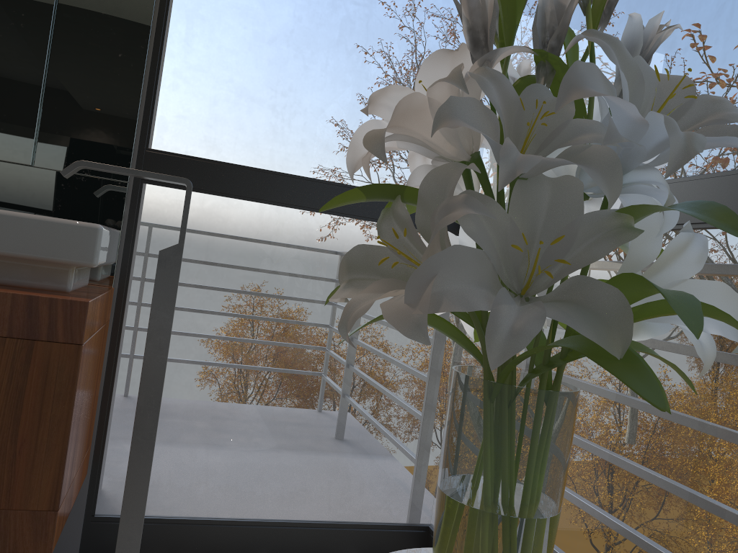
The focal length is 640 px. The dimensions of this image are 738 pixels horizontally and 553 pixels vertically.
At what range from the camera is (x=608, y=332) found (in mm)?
552

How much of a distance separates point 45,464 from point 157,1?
117 centimetres

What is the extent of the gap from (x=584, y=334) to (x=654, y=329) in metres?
0.29

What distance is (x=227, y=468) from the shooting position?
250 inches

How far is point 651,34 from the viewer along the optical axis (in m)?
0.70

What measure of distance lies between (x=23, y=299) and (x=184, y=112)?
3.07 m

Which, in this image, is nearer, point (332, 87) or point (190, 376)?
point (190, 376)

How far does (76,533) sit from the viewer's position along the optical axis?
166 centimetres

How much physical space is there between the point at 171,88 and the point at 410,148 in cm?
361

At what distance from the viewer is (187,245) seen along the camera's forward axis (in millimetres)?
3972

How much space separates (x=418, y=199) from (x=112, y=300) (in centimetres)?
120

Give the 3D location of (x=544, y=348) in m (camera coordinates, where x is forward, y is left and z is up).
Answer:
(0.61, -0.17, -0.07)

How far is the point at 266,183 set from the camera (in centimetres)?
178

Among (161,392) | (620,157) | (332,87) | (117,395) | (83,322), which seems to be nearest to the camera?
(620,157)

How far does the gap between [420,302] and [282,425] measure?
6.94 meters

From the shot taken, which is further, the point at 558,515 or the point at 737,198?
the point at 737,198

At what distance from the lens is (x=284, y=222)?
167 inches

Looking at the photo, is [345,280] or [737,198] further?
[737,198]

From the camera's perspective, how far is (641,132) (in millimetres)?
580

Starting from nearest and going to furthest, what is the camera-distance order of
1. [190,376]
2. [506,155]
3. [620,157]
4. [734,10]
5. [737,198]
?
1. [506,155]
2. [620,157]
3. [737,198]
4. [734,10]
5. [190,376]

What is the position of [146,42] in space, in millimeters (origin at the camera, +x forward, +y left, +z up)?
(1659, 577, 590)

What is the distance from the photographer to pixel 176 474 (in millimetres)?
6024

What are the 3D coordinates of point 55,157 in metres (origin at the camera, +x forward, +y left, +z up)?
(1.61, 0.79, 0.28)
